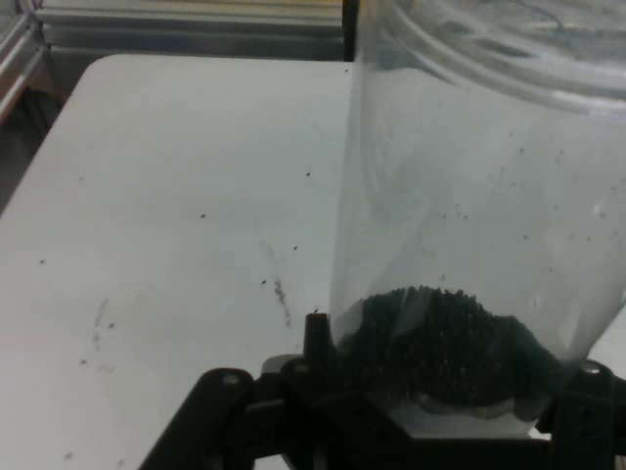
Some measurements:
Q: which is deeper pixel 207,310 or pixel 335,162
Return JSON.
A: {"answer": "pixel 335,162"}
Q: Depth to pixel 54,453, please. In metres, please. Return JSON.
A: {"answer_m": 0.323}
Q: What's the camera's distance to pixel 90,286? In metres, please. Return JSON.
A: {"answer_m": 0.397}
